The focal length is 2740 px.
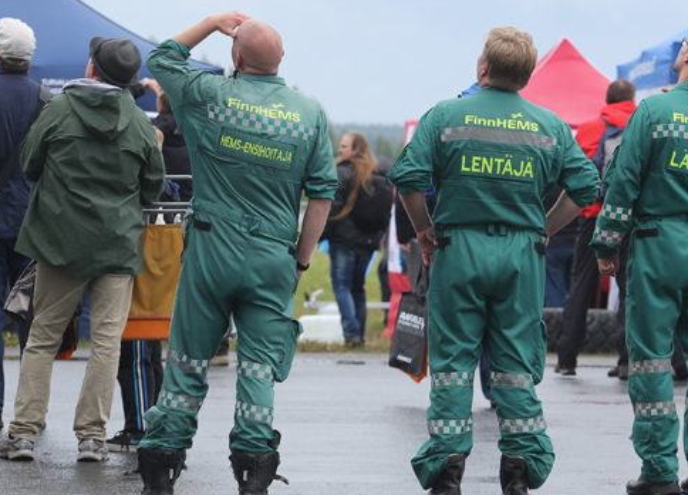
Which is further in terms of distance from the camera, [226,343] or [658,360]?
[226,343]

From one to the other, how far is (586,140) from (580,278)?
1286 mm

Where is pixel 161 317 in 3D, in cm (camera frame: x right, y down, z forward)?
(-91, 35, 1358)

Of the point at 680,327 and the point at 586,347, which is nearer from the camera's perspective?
the point at 680,327

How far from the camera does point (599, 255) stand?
12142 mm

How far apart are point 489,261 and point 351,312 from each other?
16136 mm

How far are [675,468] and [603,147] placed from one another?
31.7ft

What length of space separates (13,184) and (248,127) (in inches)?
174

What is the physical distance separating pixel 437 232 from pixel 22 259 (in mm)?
4361

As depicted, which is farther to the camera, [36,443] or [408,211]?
[36,443]

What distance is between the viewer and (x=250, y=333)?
10.8 meters

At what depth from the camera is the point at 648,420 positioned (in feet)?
38.9

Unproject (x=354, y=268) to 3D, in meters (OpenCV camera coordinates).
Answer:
(0.11, 0.21, 27.54)

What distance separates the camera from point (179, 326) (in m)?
10.8

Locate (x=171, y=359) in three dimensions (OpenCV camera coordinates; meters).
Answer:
(-0.68, 0.44, 10.81)

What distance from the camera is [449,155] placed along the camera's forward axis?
11274 millimetres

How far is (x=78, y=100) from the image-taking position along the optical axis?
1309cm

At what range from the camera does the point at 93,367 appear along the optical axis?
1345 centimetres

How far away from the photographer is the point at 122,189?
43.3 ft

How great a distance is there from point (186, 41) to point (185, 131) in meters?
0.36

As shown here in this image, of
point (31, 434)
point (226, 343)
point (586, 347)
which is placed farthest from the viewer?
point (586, 347)

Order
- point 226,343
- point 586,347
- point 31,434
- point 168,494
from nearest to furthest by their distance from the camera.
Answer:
point 168,494
point 31,434
point 226,343
point 586,347

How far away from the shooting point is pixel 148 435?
10781 mm
